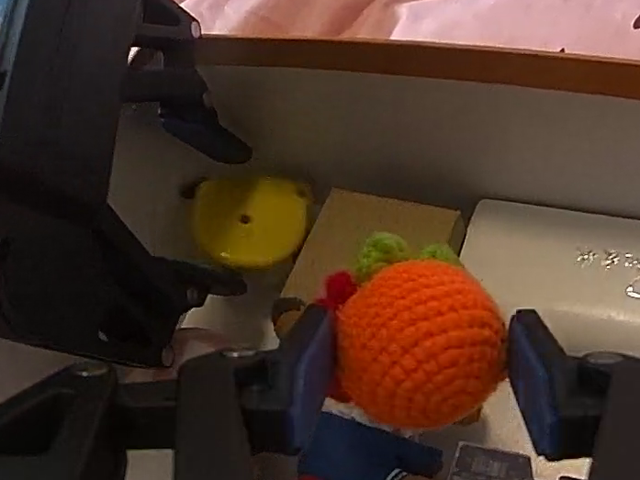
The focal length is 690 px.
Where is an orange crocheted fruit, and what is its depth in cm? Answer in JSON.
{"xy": [422, 337], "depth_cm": 13.3}
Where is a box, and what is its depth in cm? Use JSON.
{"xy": [443, 126], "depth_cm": 25.6}
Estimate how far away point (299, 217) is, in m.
0.291
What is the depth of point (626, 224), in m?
0.266
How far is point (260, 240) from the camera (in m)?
0.284
